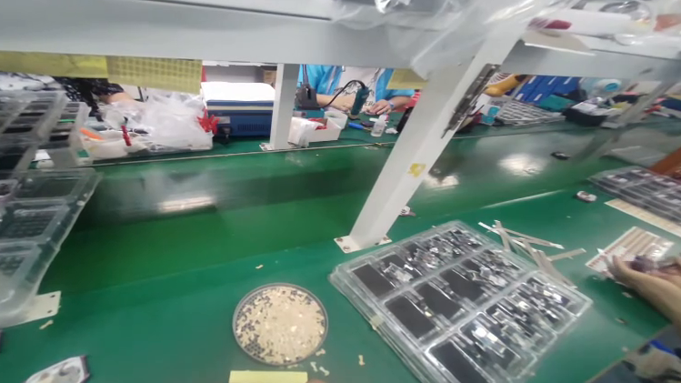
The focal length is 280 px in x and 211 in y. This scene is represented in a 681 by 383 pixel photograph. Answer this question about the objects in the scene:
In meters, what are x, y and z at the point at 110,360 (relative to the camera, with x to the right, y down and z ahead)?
(-0.251, 0.245, 0.277)

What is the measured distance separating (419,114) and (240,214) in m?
0.439

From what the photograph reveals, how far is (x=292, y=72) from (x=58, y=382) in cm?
72.6

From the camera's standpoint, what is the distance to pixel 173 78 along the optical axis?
495 millimetres

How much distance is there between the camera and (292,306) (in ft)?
1.225

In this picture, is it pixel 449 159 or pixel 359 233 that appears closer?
pixel 359 233

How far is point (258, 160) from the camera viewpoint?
0.796m

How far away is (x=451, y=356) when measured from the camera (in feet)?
1.139

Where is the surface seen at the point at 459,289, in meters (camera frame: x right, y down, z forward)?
(0.168, 0.188, 0.450)

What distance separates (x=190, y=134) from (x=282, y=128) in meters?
0.232

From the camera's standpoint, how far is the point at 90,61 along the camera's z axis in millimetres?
413

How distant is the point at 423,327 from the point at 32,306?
0.484 meters

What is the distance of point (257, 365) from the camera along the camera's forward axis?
31.1cm

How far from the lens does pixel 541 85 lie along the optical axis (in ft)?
17.260

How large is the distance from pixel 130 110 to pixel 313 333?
2.511 ft

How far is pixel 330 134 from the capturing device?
2.844ft

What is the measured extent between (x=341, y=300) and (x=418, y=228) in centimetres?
25.9

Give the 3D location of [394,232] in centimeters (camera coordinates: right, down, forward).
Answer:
(9.8, 10.1, 56.1)

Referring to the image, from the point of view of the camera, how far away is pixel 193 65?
50.1cm
